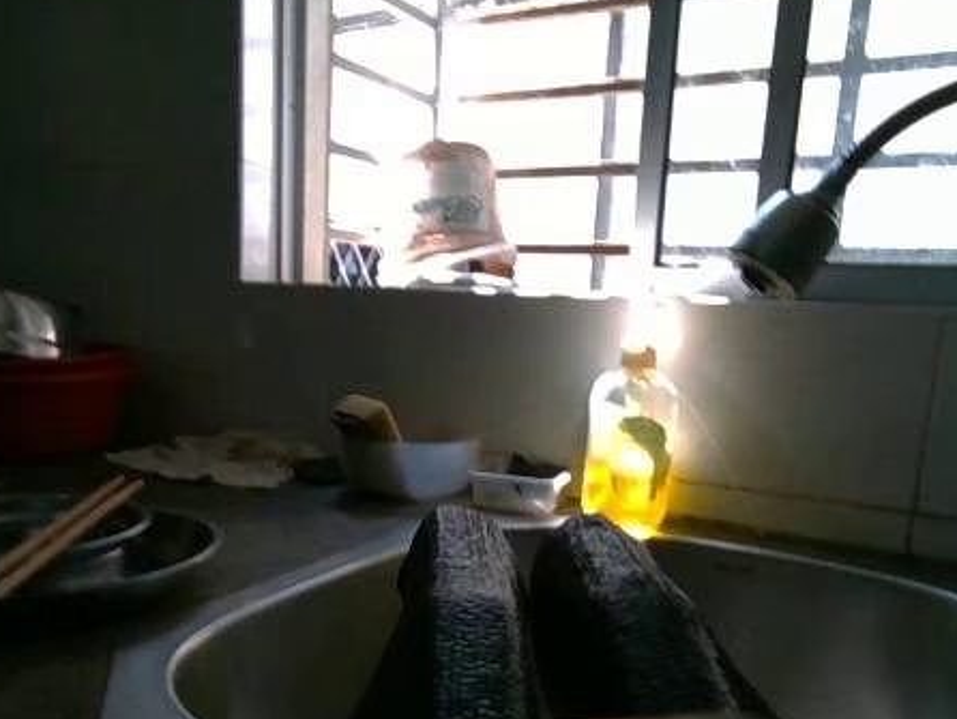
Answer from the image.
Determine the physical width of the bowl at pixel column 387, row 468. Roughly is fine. 5cm
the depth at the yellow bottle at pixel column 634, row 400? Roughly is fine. 70cm
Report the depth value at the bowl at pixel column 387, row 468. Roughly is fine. 74cm
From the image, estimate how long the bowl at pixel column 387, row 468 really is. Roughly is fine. 11cm
